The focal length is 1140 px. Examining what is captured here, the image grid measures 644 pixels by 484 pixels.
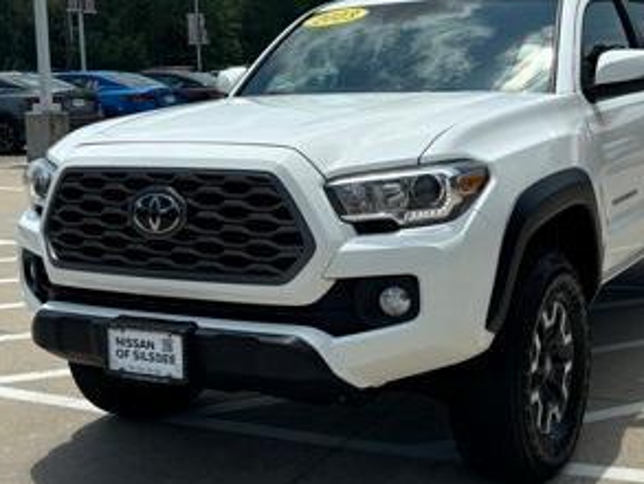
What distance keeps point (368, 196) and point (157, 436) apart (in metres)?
1.86

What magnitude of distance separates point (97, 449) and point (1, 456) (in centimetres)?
38

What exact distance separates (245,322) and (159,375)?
1.17ft

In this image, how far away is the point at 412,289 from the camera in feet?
11.4

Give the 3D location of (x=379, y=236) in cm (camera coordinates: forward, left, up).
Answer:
(351, -18, 2)

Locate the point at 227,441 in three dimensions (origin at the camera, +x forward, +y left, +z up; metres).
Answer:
(4.81, 0.39, -0.83)

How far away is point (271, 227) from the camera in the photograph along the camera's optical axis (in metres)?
3.59

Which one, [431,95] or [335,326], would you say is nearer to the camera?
[335,326]

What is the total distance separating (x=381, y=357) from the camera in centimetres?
348

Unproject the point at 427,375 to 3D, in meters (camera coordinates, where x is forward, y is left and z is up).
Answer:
(3.76, -0.35, -0.44)

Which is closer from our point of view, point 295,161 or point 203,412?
point 295,161

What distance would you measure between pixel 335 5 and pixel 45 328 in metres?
2.53

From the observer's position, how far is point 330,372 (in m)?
3.47

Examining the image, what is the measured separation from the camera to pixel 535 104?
167 inches

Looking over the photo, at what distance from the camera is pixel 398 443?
4.67m

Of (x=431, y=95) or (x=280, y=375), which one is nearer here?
(x=280, y=375)

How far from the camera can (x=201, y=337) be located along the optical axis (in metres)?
3.67

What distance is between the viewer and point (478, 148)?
3.73 meters

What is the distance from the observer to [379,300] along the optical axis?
3506 millimetres

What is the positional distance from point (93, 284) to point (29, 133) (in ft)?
47.2

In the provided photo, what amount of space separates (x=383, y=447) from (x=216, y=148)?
5.06 feet
